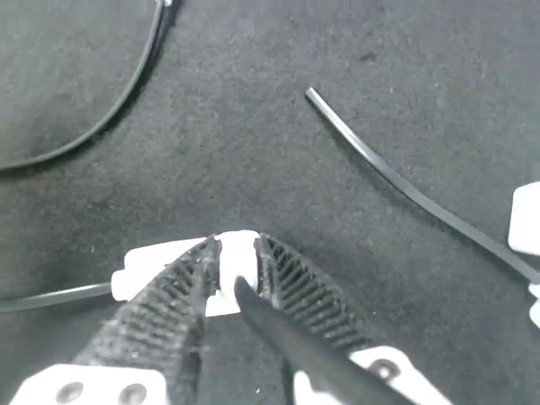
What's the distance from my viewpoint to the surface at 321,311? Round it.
It's roughly 9 cm from the lens.

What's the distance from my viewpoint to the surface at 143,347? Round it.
It's roughly 8 cm from the lens.

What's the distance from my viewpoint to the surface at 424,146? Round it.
It's roughly 17 cm from the lens.

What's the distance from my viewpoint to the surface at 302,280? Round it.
It's roughly 11 cm from the lens.

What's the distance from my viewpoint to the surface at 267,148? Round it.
It's roughly 17 cm from the lens.

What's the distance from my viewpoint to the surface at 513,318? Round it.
It's roughly 16 cm from the lens.

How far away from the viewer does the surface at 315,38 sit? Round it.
18 cm, roughly.

